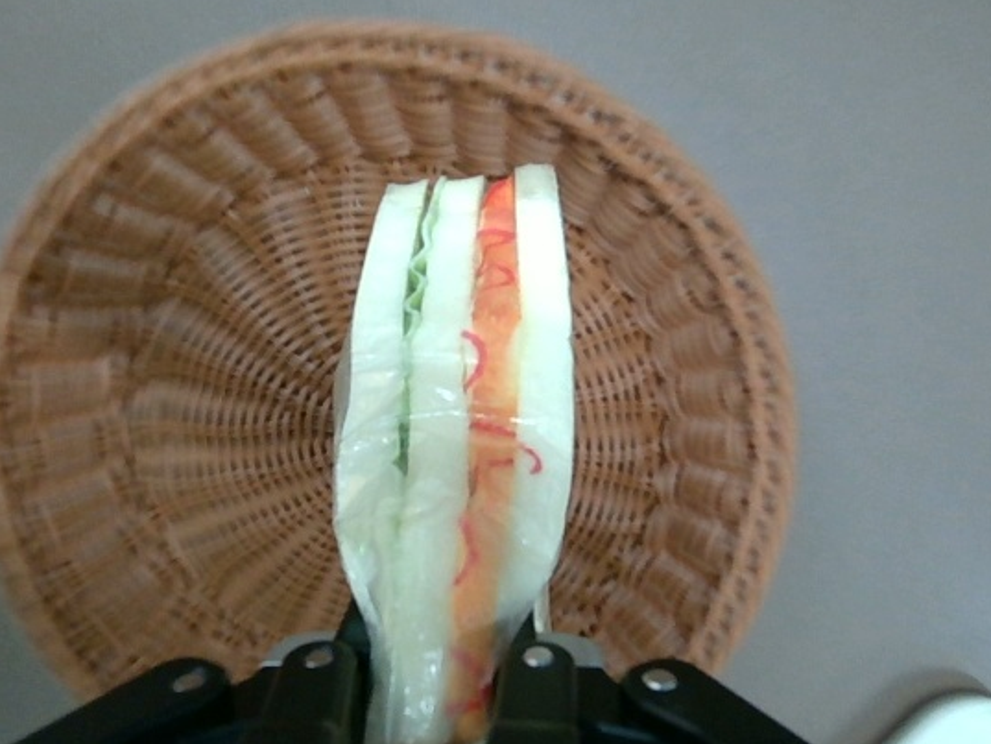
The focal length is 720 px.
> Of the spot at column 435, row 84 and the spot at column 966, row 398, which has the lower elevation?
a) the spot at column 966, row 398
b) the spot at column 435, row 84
a)
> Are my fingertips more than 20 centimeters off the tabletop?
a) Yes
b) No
b)
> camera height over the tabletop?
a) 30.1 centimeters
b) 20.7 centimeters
a)
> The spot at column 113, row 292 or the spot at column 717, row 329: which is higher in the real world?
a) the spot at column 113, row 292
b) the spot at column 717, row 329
b)
